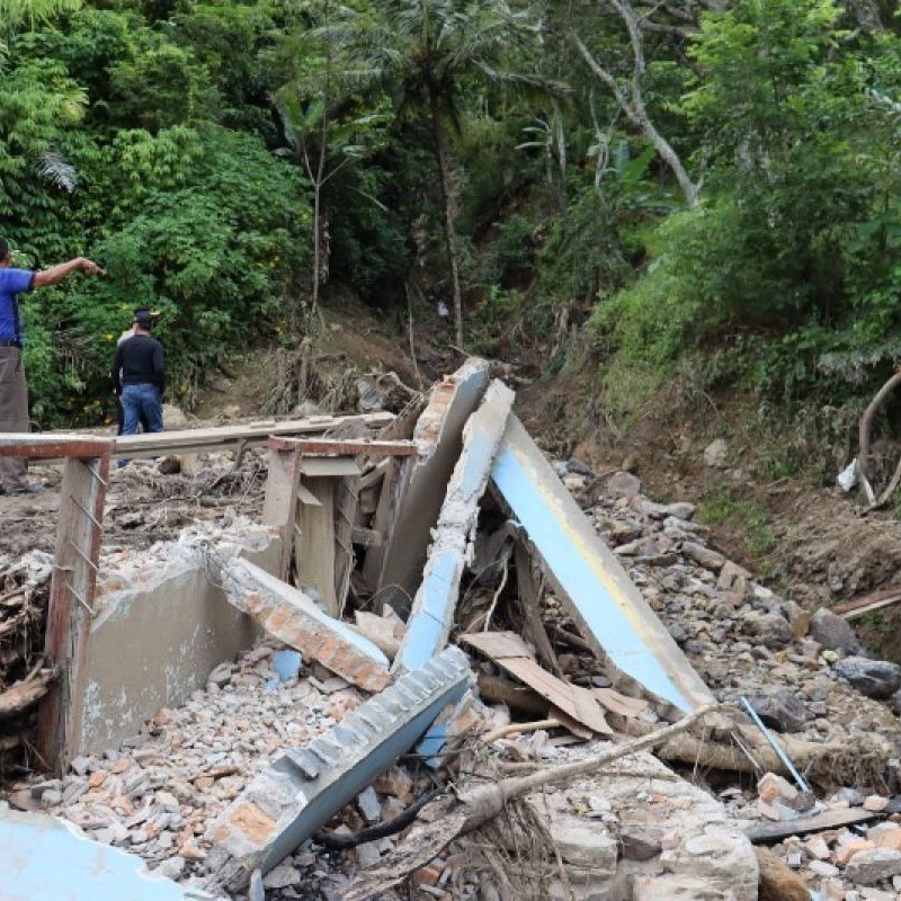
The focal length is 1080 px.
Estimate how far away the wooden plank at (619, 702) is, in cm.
607.8
